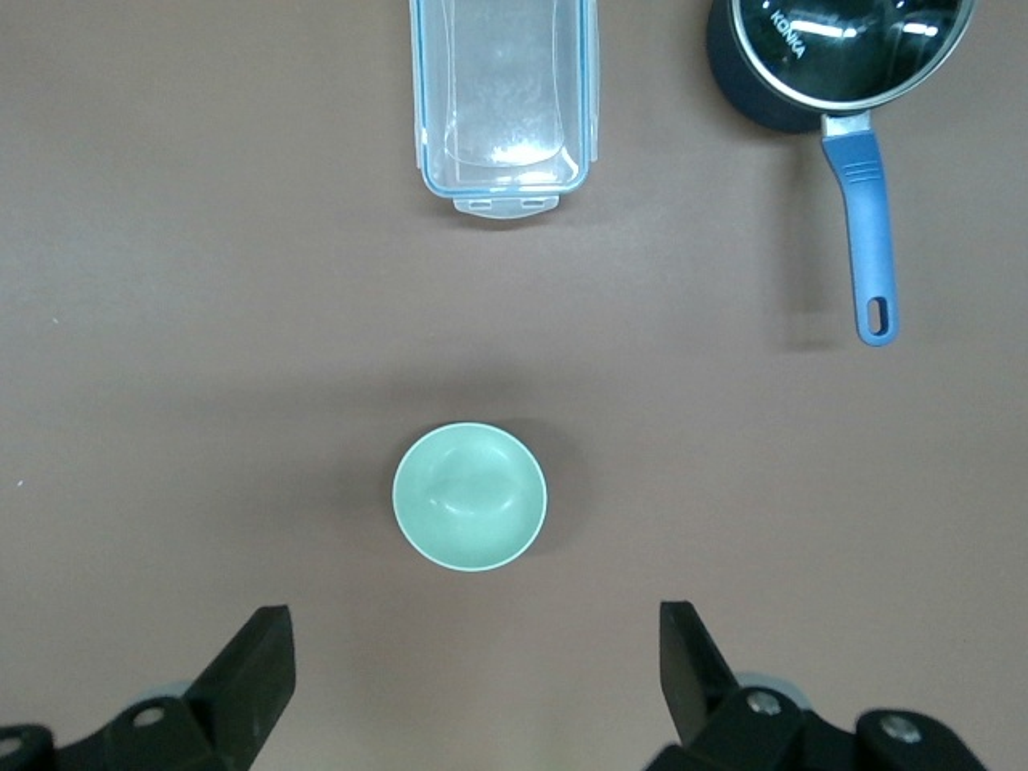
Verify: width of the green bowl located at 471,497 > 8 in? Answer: no
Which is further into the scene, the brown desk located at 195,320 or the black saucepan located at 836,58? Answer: brown desk
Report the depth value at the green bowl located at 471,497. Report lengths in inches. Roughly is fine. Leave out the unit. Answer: 23
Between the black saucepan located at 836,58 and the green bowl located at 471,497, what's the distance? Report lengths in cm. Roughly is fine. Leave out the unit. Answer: 46
